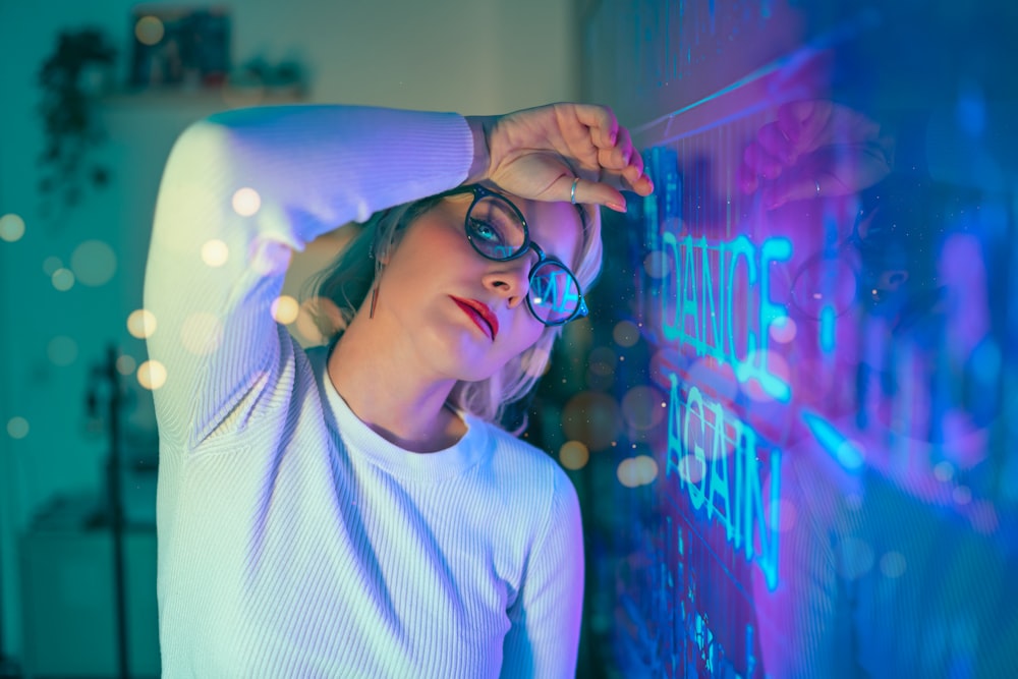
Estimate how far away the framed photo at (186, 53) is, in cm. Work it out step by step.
Edge pixels: (131, 48), (230, 48)
Actual size ≈ 15.2 cm
Size in pixels = 230 - 131 = 99 px
Focal length ≈ 730 px
Depth = focal length * actual size / size in pixels = 730 * 15.2 / 99 = 112.1 cm
